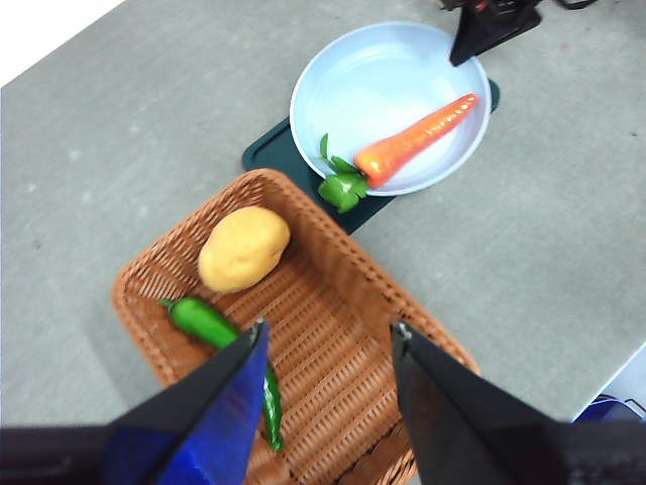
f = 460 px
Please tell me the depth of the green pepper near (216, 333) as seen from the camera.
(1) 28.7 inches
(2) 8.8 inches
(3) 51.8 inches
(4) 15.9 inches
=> (4) 15.9 inches
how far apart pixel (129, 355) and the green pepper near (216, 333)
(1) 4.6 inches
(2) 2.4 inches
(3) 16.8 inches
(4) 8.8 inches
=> (1) 4.6 inches
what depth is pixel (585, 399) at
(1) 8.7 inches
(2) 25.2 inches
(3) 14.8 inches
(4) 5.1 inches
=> (3) 14.8 inches
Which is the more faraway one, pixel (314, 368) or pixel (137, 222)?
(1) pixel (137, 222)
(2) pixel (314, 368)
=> (1) pixel (137, 222)
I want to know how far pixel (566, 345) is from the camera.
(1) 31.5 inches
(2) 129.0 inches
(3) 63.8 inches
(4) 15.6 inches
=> (4) 15.6 inches
